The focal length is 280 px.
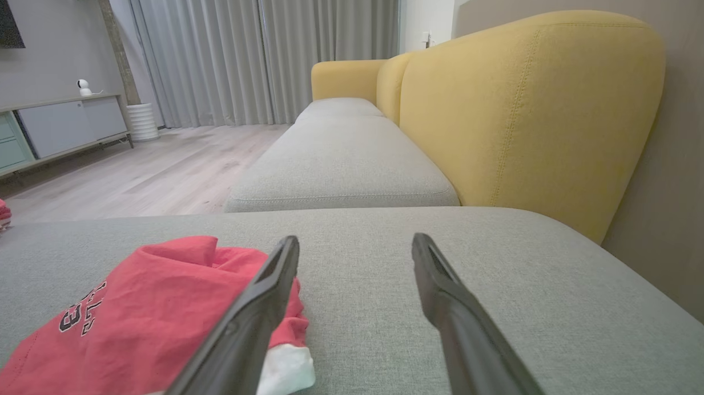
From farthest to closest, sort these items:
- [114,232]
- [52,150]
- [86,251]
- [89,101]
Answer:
[89,101] > [52,150] > [114,232] > [86,251]

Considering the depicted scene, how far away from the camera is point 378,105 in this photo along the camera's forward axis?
2.36 meters

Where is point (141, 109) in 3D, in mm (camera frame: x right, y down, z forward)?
(-2110, -881, 2834)

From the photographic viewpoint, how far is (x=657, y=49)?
1.513 ft

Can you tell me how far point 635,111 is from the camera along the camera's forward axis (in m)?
0.49

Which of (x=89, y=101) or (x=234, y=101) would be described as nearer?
(x=89, y=101)

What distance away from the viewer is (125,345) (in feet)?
0.51

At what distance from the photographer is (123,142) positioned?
9.429 ft

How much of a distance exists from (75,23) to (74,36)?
12.3 cm

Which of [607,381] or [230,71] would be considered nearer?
[607,381]

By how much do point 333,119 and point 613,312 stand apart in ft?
4.24

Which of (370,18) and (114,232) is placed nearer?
(114,232)

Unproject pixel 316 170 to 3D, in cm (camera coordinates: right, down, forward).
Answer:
(-8.9, -6.5, 70.2)

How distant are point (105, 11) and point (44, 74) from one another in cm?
85.8

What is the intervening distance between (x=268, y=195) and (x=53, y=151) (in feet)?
7.46

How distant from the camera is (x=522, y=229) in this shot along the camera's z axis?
0.40 m

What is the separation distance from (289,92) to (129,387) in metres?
3.73

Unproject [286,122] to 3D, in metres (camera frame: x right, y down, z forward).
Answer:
(-0.839, -0.950, 3.676)

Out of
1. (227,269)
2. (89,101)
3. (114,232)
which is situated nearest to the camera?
(227,269)

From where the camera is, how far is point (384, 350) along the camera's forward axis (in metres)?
0.21

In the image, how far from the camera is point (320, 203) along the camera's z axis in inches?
24.27

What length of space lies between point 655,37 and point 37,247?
102.0cm

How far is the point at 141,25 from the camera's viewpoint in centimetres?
319.3
